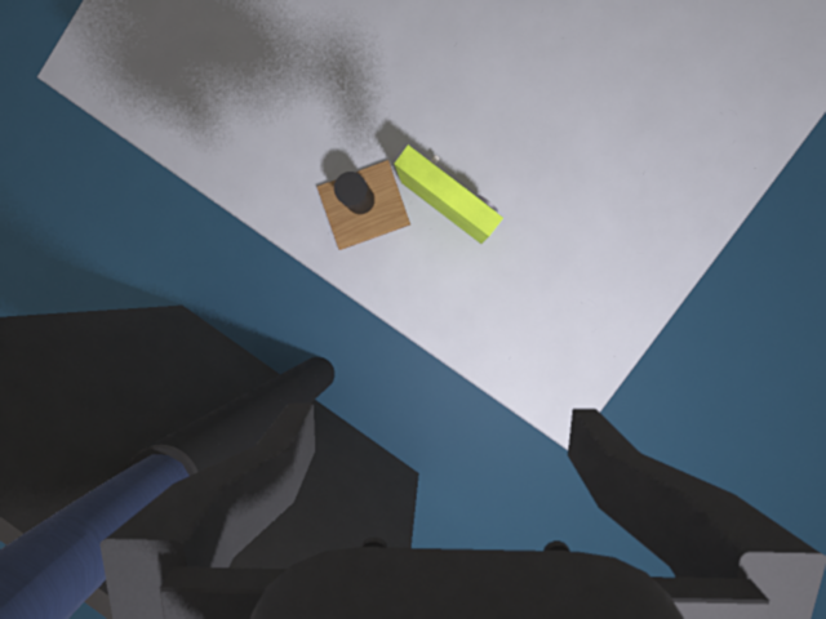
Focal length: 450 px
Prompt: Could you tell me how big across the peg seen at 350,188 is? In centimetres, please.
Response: 3.3

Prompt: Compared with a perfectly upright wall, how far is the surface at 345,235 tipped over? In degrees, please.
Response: 90

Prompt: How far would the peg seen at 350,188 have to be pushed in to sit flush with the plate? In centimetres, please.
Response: 5.5

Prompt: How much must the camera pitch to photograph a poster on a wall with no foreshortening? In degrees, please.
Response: 86

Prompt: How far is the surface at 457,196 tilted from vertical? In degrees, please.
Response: 90

